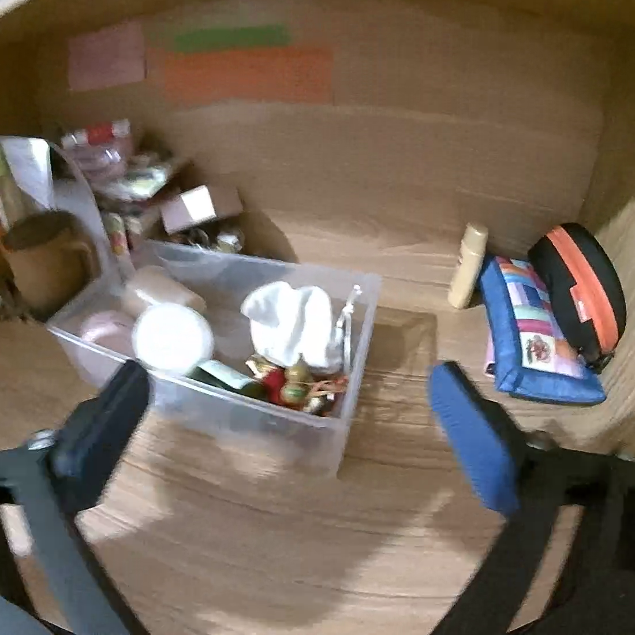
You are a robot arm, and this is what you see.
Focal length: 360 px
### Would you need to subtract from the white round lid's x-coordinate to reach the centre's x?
No.

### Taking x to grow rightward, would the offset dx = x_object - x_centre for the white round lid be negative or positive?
Negative.

